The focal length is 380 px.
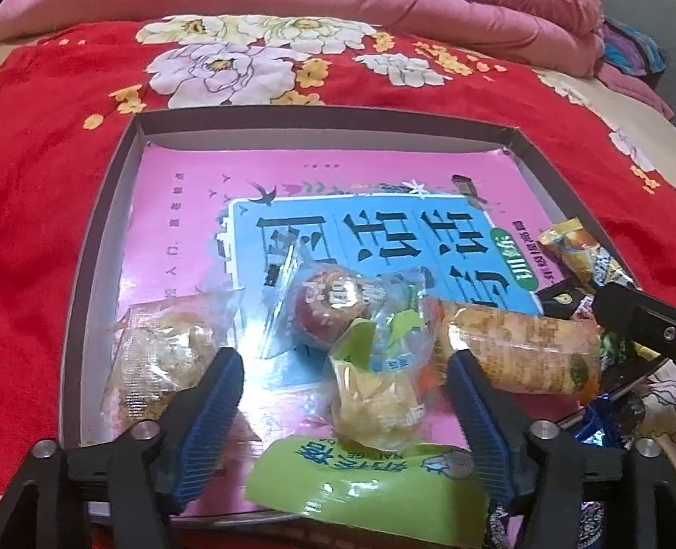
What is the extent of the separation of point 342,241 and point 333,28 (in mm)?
369

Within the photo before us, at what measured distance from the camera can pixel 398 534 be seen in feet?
0.306

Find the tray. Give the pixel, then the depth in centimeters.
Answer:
(98,230), 15.2 centimeters

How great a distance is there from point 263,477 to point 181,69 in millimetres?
339

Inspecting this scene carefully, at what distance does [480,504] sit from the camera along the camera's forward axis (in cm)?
9.9

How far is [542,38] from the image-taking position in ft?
2.012

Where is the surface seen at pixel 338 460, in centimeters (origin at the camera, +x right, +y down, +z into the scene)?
(0.0, 6.2, 11.4)

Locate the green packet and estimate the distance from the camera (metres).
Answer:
[366, 485], 0.101 metres

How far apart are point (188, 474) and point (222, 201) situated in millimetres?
166

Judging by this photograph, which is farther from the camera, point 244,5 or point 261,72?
point 244,5

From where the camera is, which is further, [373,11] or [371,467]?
[373,11]

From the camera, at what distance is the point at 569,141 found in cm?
33.5

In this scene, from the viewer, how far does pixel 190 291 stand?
16.9 cm

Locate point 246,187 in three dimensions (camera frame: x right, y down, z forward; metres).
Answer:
(-0.055, -0.051, 0.217)

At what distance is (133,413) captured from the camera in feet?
0.349

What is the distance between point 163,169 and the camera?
210 mm

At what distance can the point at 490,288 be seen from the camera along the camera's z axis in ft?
0.668

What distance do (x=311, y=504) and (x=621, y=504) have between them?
84 millimetres

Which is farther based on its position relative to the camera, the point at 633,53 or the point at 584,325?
the point at 633,53
